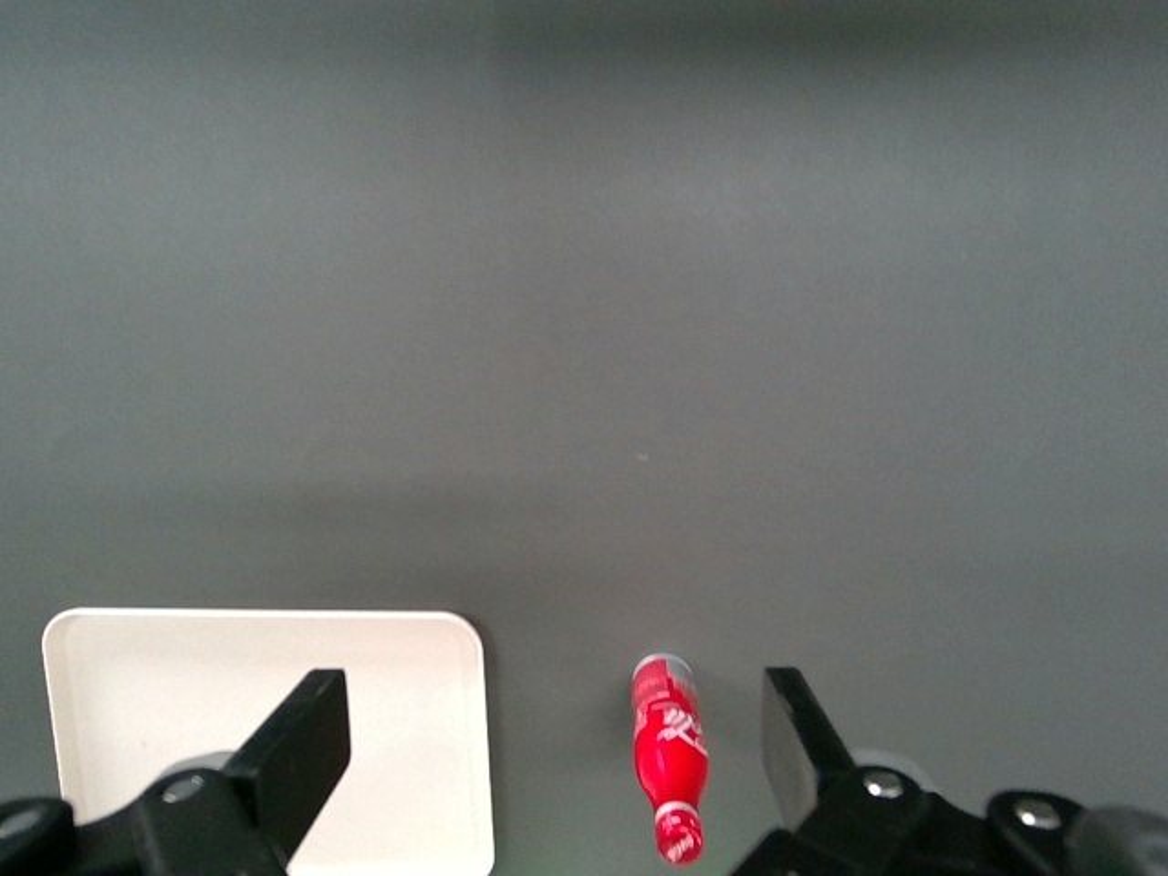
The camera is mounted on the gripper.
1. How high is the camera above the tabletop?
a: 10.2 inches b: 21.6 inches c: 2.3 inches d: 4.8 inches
b
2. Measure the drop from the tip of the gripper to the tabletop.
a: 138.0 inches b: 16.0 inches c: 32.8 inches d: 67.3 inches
b
